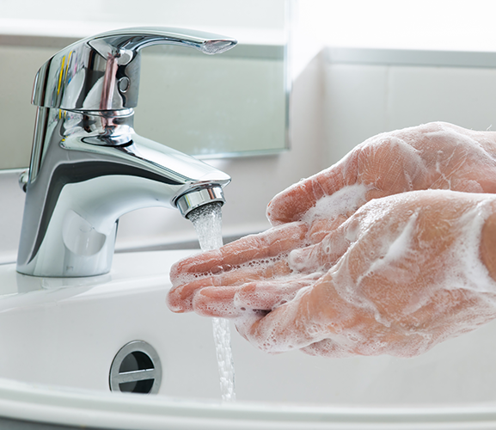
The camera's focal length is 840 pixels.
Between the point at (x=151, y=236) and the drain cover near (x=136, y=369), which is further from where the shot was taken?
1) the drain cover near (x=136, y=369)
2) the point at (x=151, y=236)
2
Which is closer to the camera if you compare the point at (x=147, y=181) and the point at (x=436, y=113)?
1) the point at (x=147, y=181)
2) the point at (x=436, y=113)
1
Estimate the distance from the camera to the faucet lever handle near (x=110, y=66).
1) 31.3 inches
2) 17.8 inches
2
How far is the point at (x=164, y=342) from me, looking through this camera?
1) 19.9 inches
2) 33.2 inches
1
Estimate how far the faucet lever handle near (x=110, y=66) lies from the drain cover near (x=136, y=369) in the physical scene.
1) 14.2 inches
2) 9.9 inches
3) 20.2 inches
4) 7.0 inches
4
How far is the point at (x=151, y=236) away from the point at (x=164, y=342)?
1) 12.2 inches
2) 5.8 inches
2
